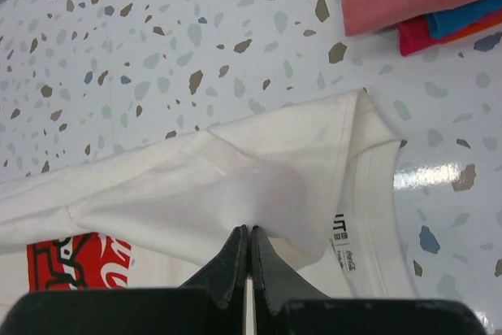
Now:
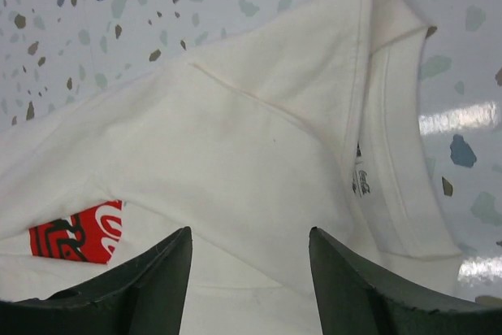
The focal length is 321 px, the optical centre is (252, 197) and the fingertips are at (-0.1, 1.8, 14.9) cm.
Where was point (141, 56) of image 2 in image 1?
[158, 134]
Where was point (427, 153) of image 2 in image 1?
[401, 239]
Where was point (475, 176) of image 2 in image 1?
[439, 261]
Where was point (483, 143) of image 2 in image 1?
[445, 235]
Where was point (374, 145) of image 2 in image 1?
[358, 229]
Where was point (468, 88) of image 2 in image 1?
[432, 190]
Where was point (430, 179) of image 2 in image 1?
[404, 261]
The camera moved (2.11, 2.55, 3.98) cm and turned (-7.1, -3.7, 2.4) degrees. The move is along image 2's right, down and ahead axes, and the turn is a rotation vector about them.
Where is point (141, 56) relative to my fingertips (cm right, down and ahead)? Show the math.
Match in image 1: (158, 134)
Lens distortion: small
With the camera's turn undone = (158, 134) rotated by (7.1, 3.7, -2.4) degrees = (174, 97)
Shift in y = 97 - 56 = 41 px
Pixels from centre = 97 - 197 = -100 px
Depth = (focal length * move down - pixels from centre * move ahead) / shift = (321 * 2.55 - (-100) * 3.98) / 41 = (818.55 - (-398)) / 41 = 1216.55 / 41 = 29.7 cm
Right of the camera: about -10.4 cm
Down from the camera: about -13.3 cm
From the fingertips = (right, down, depth) - fingertips = (-10.4, -13.3, 29.7) - (-0.1, 1.8, 14.9) = (-10.3, -15.1, 14.8) cm
Would the fingertips close on that exact spot? no
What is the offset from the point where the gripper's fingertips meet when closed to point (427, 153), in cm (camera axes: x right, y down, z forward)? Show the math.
Match in image 1: (401, 239)
Lens distortion: small
With the camera's turn undone = (401, 239) rotated by (7.1, 3.7, -2.4) degrees = (427, 193)
Shift in y = 193 - 153 = 40 px
Pixels from centre = 193 - 197 = -4 px
Depth = (focal length * move down - pixels from centre * move ahead) / shift = (321 * 2.55 - (-4) * 3.98) / 40 = (818.55 - (-15.92)) / 40 = 834.47 / 40 = 20.9 cm
Right of the camera = (x - centre x) * depth / focal length = (427 - 252) * 20.9 / 321 = 11.4 cm
Down from the camera = (y - centre y) * depth / focal length = (153 - 197) * 20.9 / 321 = -2.9 cm
From the fingertips = (right, down, depth) - fingertips = (11.4, -2.9, 20.9) - (-0.1, 1.8, 14.9) = (11.5, -4.7, 6.0) cm
Would the fingertips close on that exact spot? no
